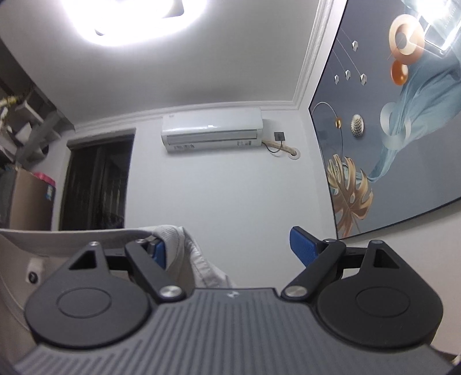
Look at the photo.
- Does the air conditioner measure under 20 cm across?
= No
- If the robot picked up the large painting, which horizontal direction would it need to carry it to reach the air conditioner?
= left
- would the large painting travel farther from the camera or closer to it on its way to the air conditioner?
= farther
